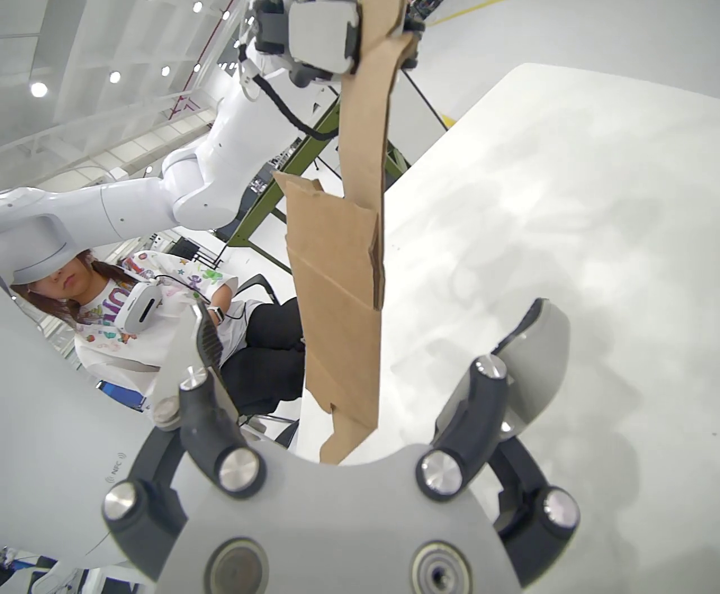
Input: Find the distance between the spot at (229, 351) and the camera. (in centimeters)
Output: 87.2 cm
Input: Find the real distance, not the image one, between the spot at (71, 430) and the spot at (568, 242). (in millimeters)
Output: 613 mm
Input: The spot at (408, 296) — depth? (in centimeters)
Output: 38.0 cm
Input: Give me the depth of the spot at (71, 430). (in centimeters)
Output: 31.7 cm
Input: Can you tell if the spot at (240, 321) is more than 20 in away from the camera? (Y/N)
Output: Y
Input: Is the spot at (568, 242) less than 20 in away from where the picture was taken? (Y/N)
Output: Y
